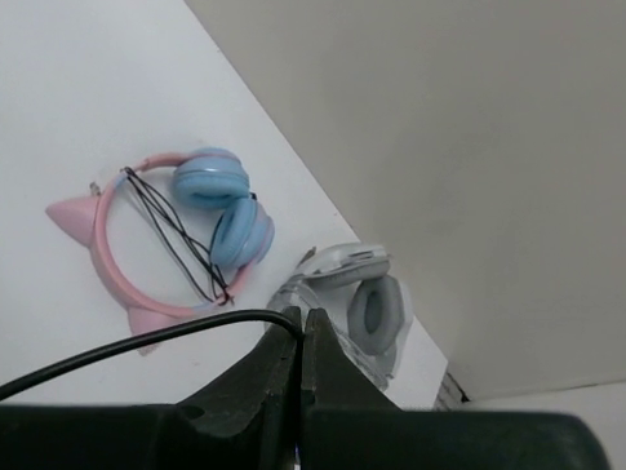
greater camera distance (the spot at pixel (412,159), the spot at pixel (544,45)):
The spot at pixel (412,159).
closest between the spot at pixel (230,287) and the spot at pixel (66,296):
The spot at pixel (66,296).
depth to the spot at pixel (282,92):
73 centimeters.
the spot at pixel (608,349) depth from viewpoint:
71 centimeters.
the spot at pixel (29,292) camera depth:
46 centimeters.
